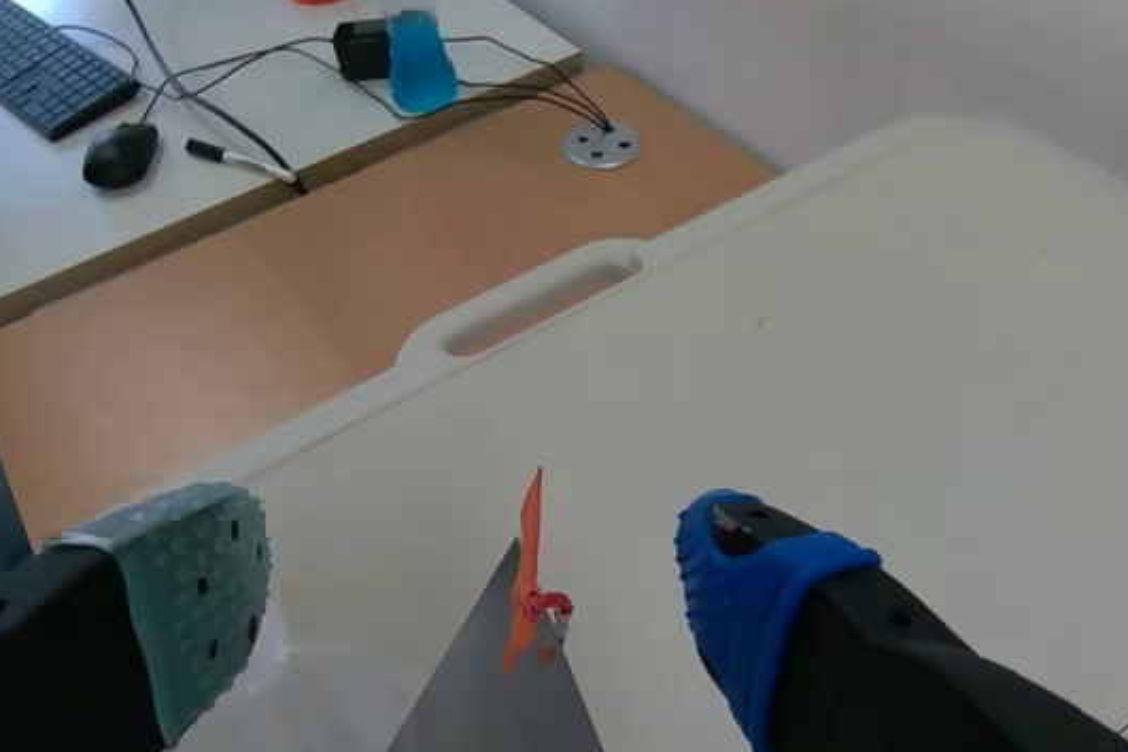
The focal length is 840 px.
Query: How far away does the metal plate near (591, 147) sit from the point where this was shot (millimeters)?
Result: Its depth is about 800 mm.
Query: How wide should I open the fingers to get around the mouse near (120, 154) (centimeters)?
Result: That'd be about 6.2 cm.
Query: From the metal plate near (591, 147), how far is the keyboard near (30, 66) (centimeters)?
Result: Around 65.0 cm, point to point.
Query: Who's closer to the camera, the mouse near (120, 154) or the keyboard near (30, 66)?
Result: The mouse, by the look of it.
